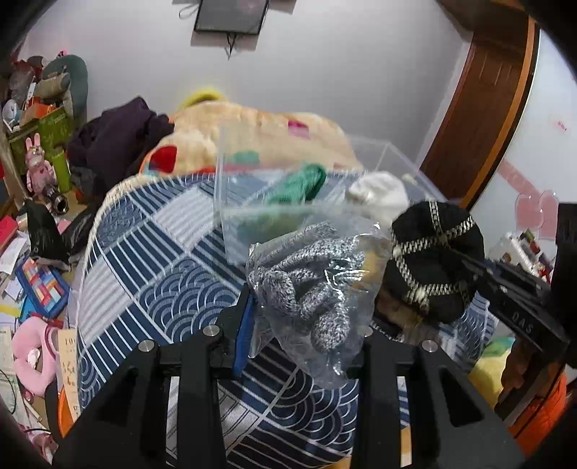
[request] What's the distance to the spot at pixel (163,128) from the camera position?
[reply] 52.5 centimeters
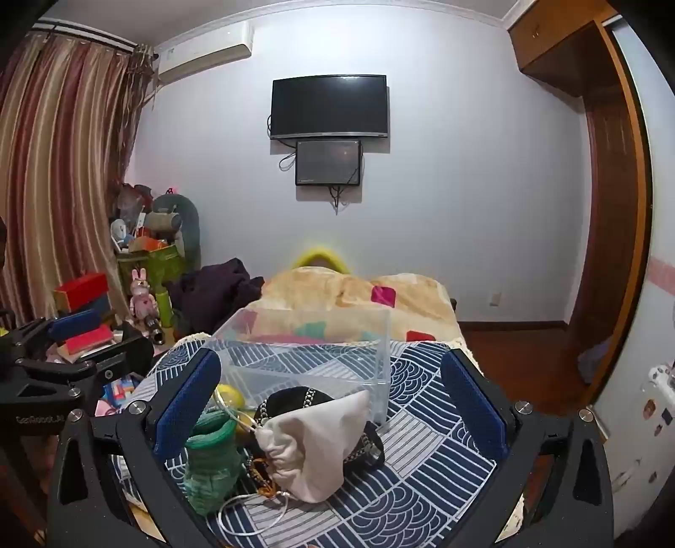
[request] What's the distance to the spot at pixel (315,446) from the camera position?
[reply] 17.0 centimeters
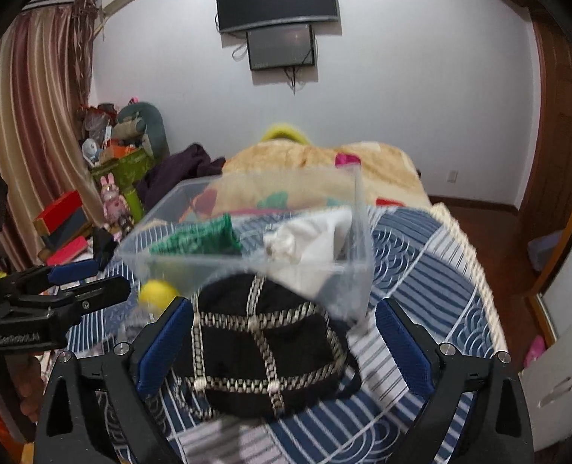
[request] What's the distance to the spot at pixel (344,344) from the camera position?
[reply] 14.1 centimeters
